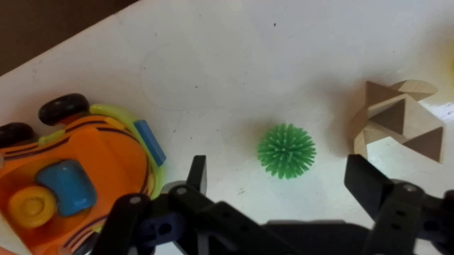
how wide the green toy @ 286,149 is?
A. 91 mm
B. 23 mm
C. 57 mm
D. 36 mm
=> D
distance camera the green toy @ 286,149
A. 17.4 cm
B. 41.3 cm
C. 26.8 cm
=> A
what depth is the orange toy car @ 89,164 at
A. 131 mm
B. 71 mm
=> A
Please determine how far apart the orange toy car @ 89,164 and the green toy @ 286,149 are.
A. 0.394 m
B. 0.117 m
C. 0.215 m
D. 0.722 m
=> B
